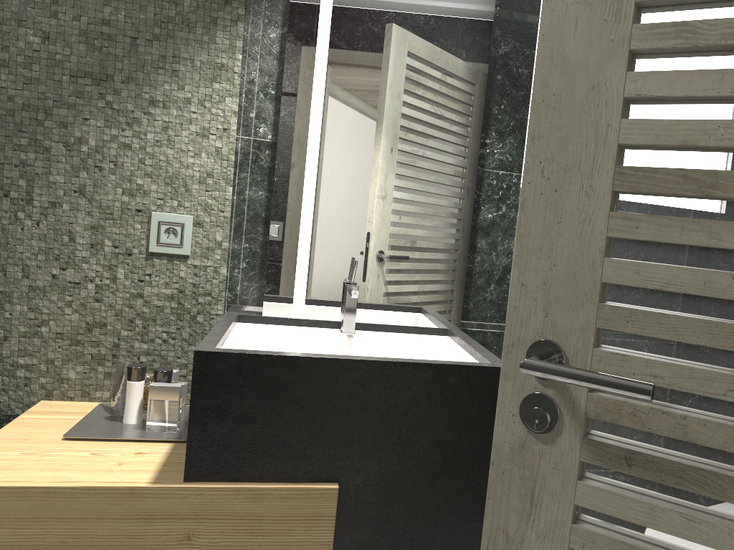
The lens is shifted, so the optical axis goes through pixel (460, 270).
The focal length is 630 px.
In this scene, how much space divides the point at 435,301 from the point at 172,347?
88 cm

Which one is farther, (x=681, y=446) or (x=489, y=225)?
(x=489, y=225)

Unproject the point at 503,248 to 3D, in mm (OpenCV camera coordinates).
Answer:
(156, -79, 2296)

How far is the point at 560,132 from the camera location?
3.04 ft

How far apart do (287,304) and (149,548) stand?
0.83 meters

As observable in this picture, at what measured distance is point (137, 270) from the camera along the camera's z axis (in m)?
2.01

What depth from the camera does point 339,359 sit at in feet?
5.15

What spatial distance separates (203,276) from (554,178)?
4.92ft

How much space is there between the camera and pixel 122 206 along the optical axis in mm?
1979

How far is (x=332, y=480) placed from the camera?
62.7 inches

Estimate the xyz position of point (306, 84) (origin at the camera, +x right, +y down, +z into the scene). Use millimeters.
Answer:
(-503, -605, 2040)

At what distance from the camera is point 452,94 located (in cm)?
216

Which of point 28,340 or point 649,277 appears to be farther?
point 28,340

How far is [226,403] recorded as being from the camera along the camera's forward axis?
151cm

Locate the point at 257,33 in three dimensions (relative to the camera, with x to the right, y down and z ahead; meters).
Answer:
(-0.66, -0.77, 2.03)

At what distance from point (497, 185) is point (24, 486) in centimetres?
162

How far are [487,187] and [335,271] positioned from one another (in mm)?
619

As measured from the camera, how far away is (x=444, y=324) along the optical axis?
7.28 ft

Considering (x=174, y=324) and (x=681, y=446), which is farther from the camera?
(x=174, y=324)

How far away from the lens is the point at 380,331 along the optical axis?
2165 mm

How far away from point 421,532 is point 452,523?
0.09m
